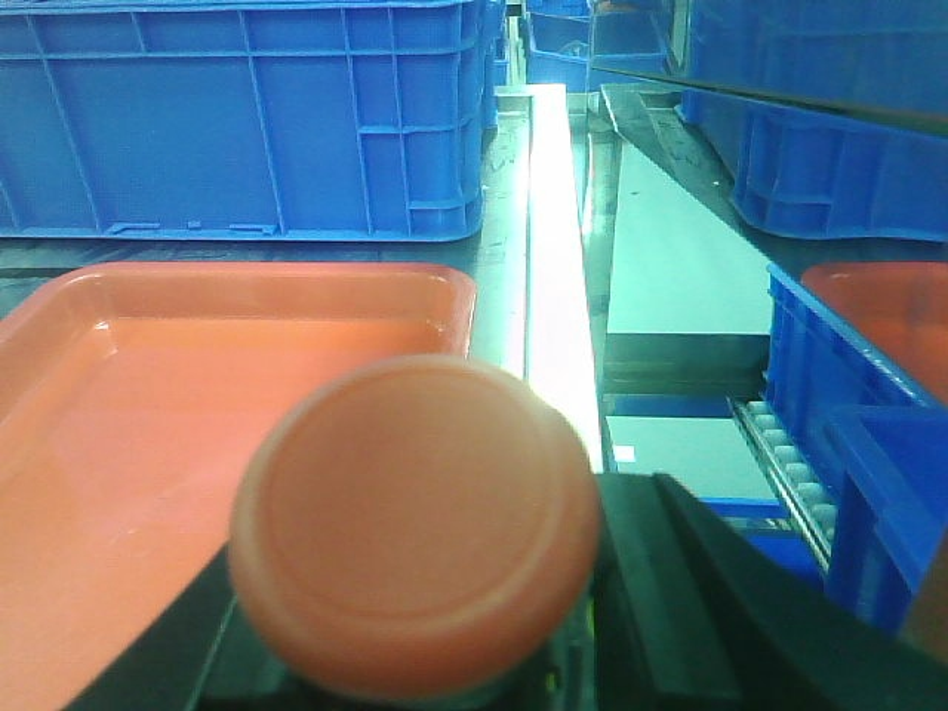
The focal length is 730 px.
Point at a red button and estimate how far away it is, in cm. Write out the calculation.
Pixel: (416, 525)
Edges: (284, 660), (543, 401)
Size in the image = sqrt((543 - 284)^2 + (660 - 401)^2) = 366 px
Real size: about 3.9 cm
Distance from the camera = focal length * real size / size in the image = 730 * 3.9 / 366 = 7.8 cm
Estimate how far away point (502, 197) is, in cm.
59.3
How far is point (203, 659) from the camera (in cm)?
7.4
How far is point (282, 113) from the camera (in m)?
0.48
